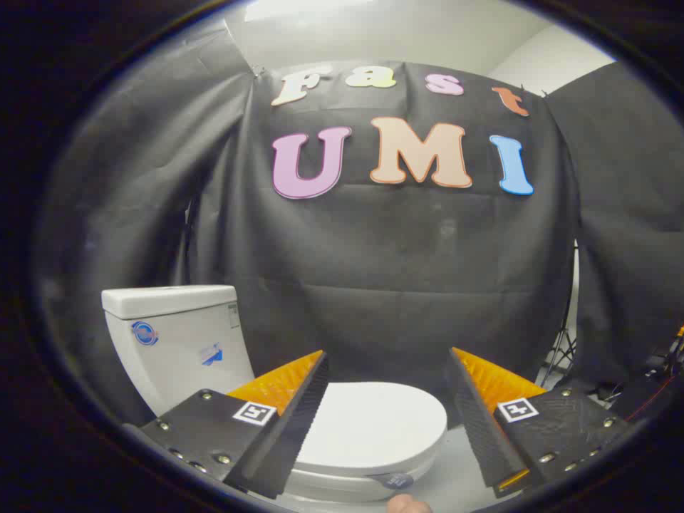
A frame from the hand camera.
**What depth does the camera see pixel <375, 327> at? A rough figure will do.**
~0.72 m

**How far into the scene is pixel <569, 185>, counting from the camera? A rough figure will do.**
~0.58 m

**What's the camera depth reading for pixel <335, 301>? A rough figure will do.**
~0.76 m

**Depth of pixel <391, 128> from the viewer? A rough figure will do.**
~0.77 m

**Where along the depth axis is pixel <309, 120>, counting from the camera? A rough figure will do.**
~0.85 m

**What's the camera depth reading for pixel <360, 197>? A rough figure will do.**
~0.78 m

